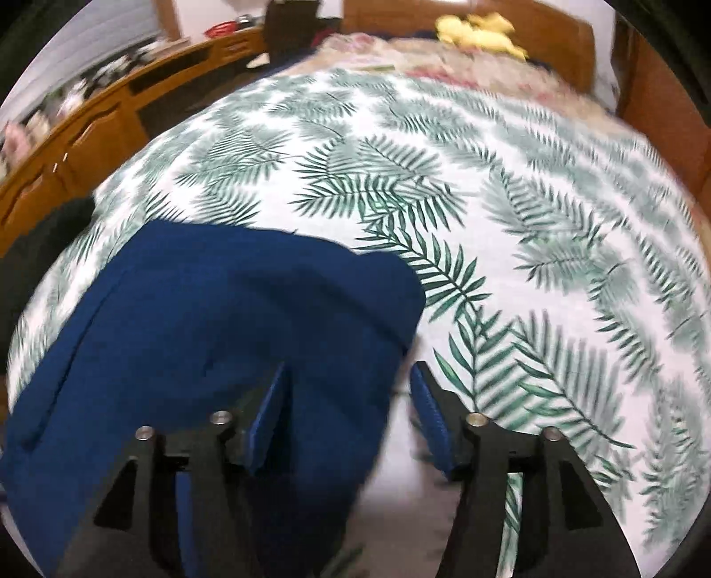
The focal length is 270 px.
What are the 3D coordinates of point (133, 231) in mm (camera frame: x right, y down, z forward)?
(-258, -77, 248)

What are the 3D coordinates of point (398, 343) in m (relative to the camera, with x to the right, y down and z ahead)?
(0.025, 0.024, 0.131)

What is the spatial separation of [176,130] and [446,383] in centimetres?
71.8

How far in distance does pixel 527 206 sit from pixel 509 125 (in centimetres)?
25.2

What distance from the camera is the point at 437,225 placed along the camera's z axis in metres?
0.217

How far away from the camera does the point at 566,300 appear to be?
163mm

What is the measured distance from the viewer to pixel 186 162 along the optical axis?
0.318 metres

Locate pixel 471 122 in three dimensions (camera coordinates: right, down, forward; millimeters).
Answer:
(201, -281, 345)

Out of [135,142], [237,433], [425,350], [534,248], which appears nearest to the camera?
[237,433]

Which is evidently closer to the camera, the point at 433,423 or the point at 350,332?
the point at 433,423

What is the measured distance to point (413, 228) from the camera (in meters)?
0.217

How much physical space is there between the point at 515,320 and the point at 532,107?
62.9cm

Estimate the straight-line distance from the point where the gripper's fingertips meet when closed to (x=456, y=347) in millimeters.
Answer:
72

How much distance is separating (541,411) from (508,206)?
7.57 inches

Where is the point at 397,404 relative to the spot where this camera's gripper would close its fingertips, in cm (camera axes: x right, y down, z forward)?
(2.7, 2.5, 1.4)

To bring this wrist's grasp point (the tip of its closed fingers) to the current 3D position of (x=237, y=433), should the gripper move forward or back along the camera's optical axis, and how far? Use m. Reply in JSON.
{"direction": "back", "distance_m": 0.061}

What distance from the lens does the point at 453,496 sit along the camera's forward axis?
0.357ft

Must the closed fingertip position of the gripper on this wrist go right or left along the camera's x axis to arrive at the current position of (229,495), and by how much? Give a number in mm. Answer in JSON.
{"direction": "left", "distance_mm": 27}

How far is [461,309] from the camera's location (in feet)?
0.568

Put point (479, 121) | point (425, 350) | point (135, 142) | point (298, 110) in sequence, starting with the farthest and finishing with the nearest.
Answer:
point (135, 142) → point (298, 110) → point (479, 121) → point (425, 350)

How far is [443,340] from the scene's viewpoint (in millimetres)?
162

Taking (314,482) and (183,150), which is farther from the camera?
(183,150)

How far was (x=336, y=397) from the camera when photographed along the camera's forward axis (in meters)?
0.114

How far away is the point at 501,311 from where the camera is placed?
167mm

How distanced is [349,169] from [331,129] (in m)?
0.124

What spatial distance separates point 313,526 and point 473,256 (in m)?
0.204

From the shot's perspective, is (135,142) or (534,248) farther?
(135,142)
